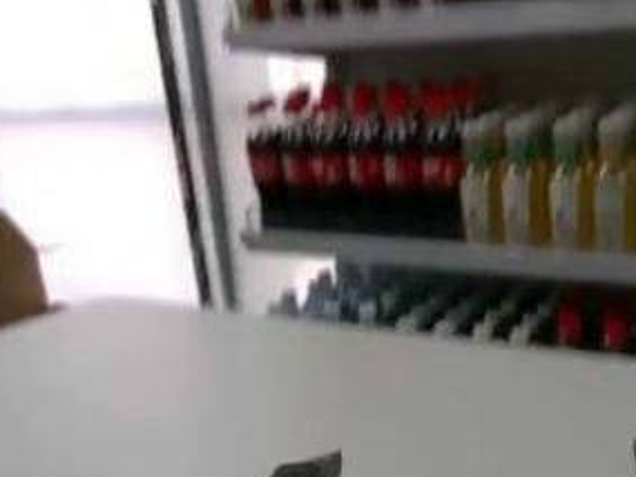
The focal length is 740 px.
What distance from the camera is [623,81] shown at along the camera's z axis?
2.921 ft

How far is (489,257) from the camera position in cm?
81.0

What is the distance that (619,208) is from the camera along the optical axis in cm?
71.3

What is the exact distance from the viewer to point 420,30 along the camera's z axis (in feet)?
2.84

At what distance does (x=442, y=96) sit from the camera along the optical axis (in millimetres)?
886

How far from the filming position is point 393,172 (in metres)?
0.90

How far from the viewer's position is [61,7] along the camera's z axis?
2398mm

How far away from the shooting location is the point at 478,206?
82.4 centimetres

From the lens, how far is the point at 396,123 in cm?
89.9
